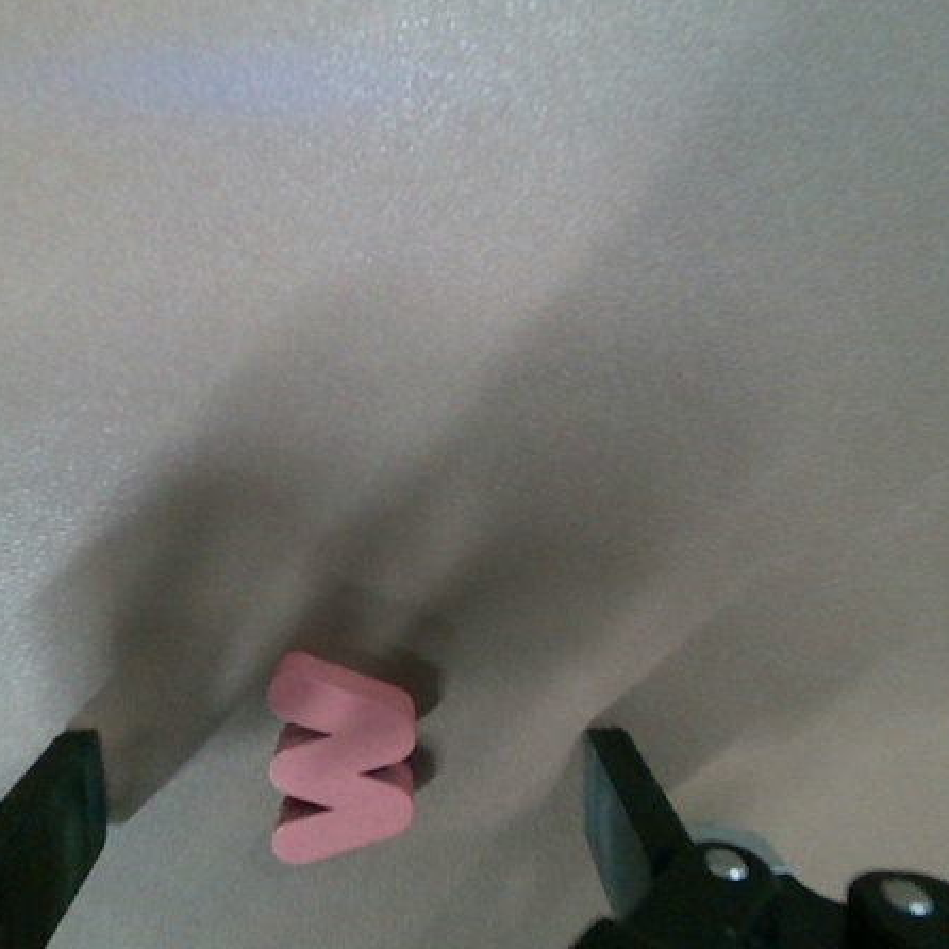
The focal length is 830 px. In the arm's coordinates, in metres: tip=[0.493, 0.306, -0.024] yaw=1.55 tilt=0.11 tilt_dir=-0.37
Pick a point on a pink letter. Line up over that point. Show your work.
Pink letter: pixel (343, 762)
Going straight down, the gripper lands at: (346, 741)
Error right in the picture ≈ 0.002 m
Error up in the picture ≈ 0.013 m (as if seen from straight overhead; perspective puts the point's pixel below the landing spot)
Picture right, in the arm's axes = (cos(yaw), sin(yaw)) = (cos(1.55), sin(1.55)) = (0.021, 1.000)
Picture up, in the arm's axes = (-sin(yaw), cos(yaw)) = (-1.000, 0.021)
Move = error right * picture right + error up * picture up = 0.002 * (0.021, 1.000) + 0.013 * (-1.000, 0.021) = (-0.013, 0.002) m
Goal = tip + move = (0.493, 0.306) + (-0.013, 0.002) = (0.480, 0.308) m
Length of the move = sqrt((-0.013)^2 + 0.002^2) = 0.013 m
Lined up already (within 0.02 m)? 0.013 < 0.02, so yes
